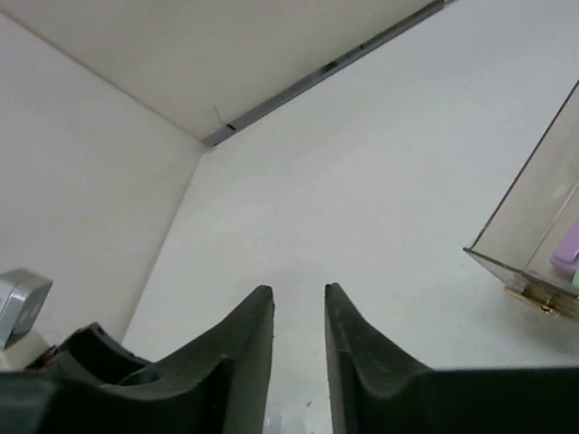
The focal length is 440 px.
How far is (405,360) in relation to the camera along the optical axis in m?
0.081

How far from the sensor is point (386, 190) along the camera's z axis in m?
0.460

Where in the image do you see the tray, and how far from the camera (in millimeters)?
[537, 188], 283 millimeters

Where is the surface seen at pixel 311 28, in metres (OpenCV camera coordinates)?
(0.036, -0.296, 0.704)

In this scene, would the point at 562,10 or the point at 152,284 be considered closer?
the point at 562,10

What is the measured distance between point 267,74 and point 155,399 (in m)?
0.812

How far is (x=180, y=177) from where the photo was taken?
0.976 meters

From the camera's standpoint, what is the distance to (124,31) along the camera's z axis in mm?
797

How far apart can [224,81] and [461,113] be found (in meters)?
0.529

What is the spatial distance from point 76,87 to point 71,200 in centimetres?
22.2

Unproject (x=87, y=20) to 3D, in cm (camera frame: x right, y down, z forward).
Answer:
(-34.7, -33.9, 79.3)

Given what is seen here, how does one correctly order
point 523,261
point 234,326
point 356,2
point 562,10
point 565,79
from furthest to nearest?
point 356,2, point 562,10, point 565,79, point 523,261, point 234,326

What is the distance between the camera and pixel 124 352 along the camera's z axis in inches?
13.85

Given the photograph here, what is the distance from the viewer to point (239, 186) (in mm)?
761

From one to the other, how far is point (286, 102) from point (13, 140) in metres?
0.472

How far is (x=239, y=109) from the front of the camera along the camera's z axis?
0.908m

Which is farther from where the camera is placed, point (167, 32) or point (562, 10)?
point (167, 32)

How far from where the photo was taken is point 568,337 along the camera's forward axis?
257 millimetres
